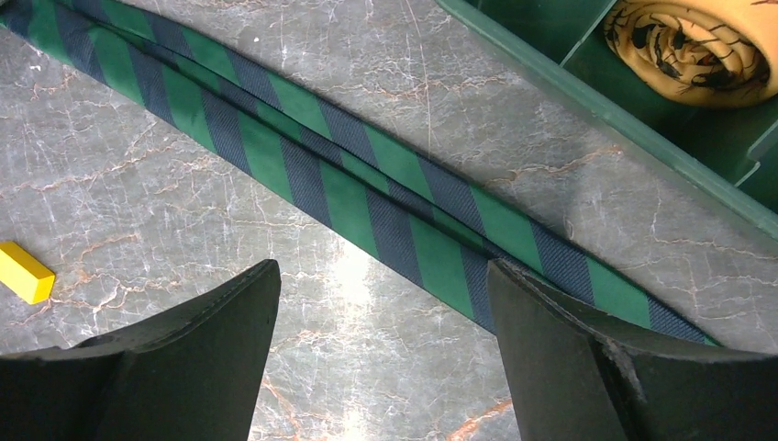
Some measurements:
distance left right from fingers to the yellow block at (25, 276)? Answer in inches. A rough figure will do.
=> left by 11 in
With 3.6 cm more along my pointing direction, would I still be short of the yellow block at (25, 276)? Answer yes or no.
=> yes
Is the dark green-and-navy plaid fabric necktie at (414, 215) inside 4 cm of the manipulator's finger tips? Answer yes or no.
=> no
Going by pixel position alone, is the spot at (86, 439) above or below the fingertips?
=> below
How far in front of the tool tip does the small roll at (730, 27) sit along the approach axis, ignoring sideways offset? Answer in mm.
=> 26 mm
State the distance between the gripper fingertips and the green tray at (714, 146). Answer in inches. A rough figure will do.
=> 5 in
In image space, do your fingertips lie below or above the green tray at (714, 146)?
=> below
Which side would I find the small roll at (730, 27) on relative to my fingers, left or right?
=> right
